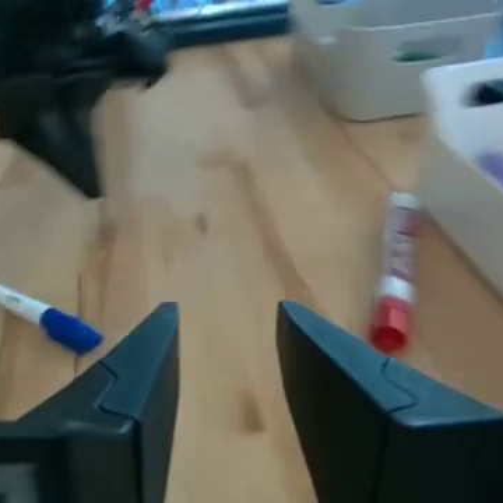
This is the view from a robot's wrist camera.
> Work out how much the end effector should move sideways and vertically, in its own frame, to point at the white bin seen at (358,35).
Aligning the claw with the white bin seen at (358,35) in the gripper frame takes 0.119 m right and 0.087 m up.
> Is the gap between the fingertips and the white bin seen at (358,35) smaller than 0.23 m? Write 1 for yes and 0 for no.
0
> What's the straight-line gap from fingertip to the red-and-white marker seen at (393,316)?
Looks like 0.149 m.
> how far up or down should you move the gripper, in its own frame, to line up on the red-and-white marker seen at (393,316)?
The TCP, moving up or down in the gripper's own frame to center on the red-and-white marker seen at (393,316), needs to go 0.056 m down.
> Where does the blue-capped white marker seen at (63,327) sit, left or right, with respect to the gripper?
The blue-capped white marker seen at (63,327)? left.
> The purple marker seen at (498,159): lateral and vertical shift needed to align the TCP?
Needs 0.201 m right and 0.003 m up to point at the purple marker seen at (498,159).
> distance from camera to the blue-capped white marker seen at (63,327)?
That's 0.246 m.
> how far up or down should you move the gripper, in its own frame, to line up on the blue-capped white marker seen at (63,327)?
That's 0.071 m down, gripper frame.
